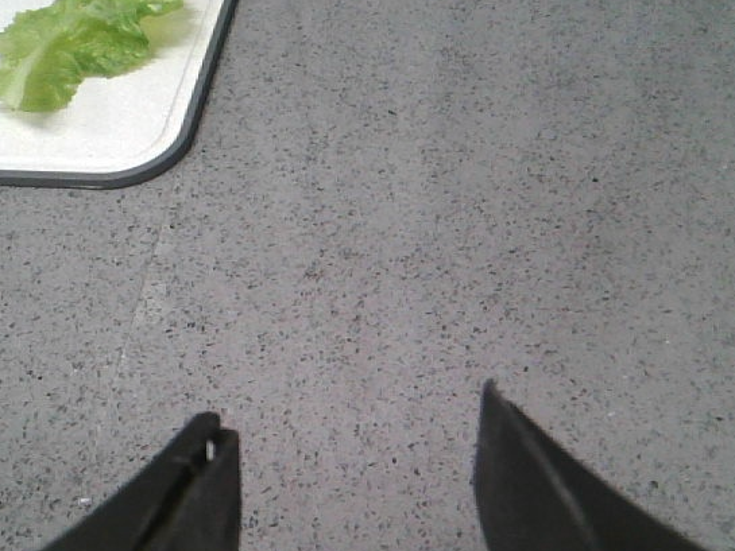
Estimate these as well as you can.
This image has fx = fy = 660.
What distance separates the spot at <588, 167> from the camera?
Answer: approximately 37.8 cm
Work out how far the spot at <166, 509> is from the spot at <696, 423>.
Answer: approximately 26.3 cm
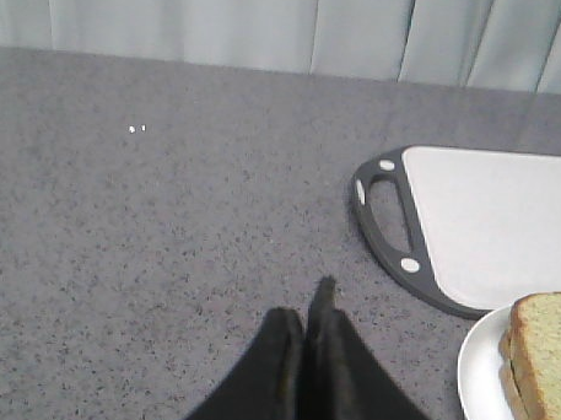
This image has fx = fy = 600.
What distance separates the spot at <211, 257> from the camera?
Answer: approximately 46.6 cm
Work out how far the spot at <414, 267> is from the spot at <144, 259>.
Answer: approximately 20.6 cm
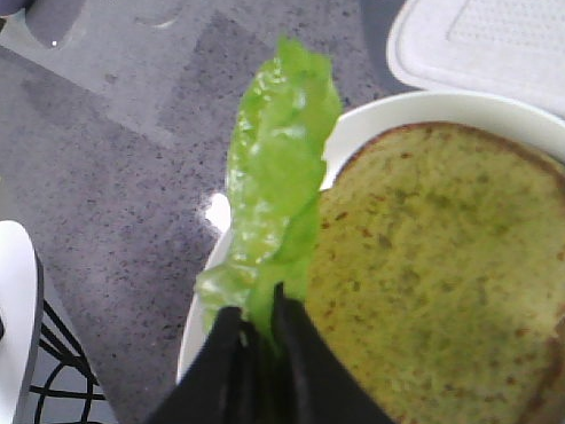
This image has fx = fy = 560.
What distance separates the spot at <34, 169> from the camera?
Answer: approximately 52.9 cm
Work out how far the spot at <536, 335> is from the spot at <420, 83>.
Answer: approximately 11.4 cm
